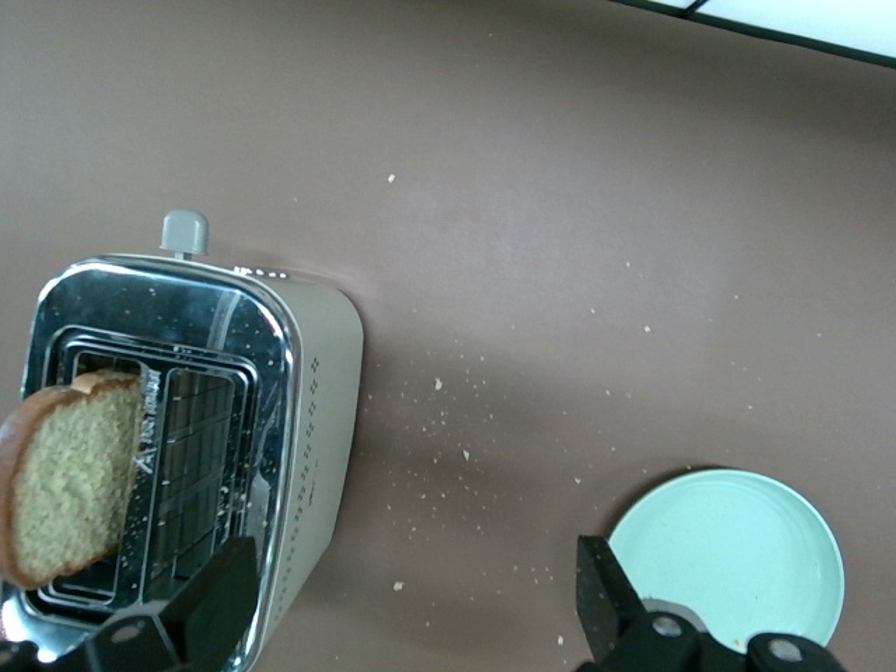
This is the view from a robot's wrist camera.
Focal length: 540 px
Looking at this photo's reflection in a mirror, which side of the picture is the pale green plate at (730, 545) on, right or left?
A) left
B) right
=> A
Seen from the wrist camera, if a straight sideways move brings the gripper against the toaster, which side of the toaster, left or right, gets touched?
A) left
B) right
=> B
